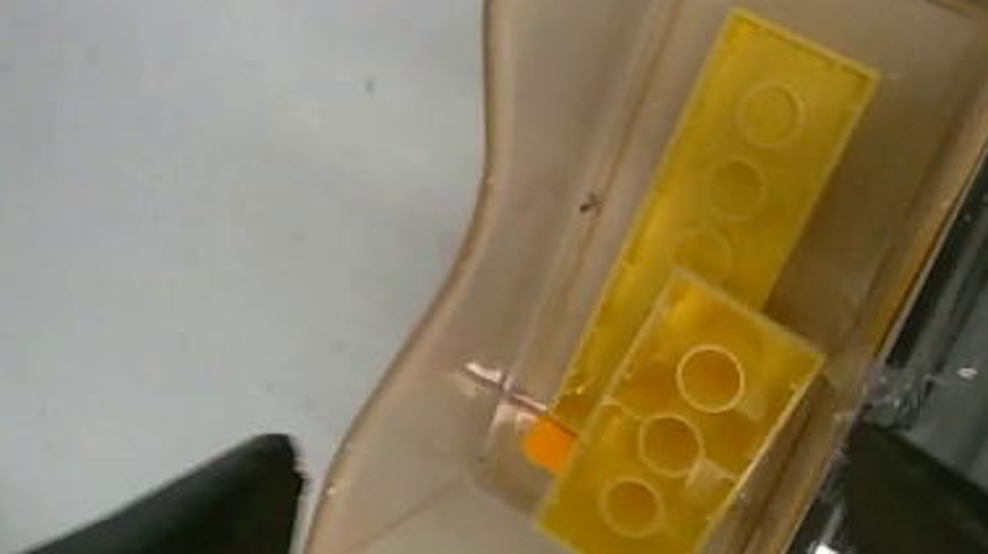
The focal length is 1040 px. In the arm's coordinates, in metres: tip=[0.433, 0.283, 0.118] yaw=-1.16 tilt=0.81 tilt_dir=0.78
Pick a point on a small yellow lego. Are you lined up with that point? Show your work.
Small yellow lego: pixel (714, 377)
Where the gripper would land if lowered straight down: (671, 388)
Error right in the image ~ 0.008 m
Error up in the image ~ 0.003 m
Image right, in the arm's axes = (cos(yaw), sin(yaw)) = (cos(-1.16), sin(-1.16)) = (0.399, -0.917)
Image up, in the arm's axes = (-sin(yaw), cos(yaw)) = (0.917, 0.399)
Move = error right * image right + error up * image up = 0.008 * (0.399, -0.917) + 0.003 * (0.917, 0.399) = (0.006, -0.006) m
New position = tip + move = (0.433, 0.283) + (0.006, -0.006) = (0.439, 0.277) m
Length of the move = sqrt(0.006**2 + (-0.006)**2) = 0.008 m
Lined up (within 0.02 m)? 0.008 < 0.02, so yes
